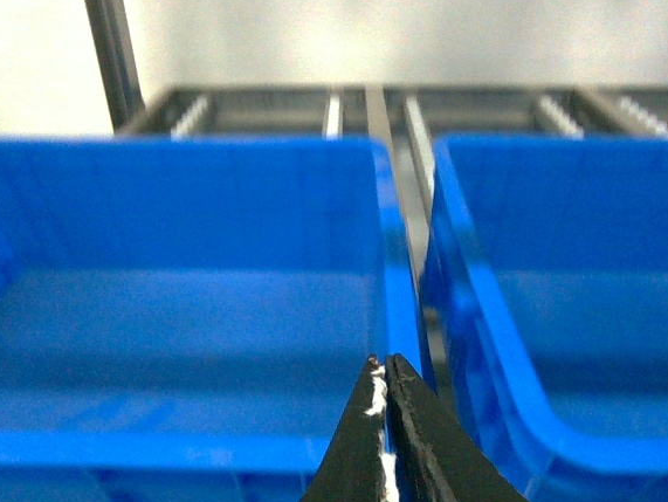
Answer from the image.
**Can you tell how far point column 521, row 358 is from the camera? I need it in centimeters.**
22.7 cm

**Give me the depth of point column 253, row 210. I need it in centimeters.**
47.7 cm

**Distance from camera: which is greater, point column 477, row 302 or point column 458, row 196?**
point column 458, row 196

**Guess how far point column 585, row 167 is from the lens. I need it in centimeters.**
44.2 cm

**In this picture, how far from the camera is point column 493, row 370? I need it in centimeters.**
23.7 cm

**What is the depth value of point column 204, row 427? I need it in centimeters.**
38.3 cm

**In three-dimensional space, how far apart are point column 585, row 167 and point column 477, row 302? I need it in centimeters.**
25.9 cm

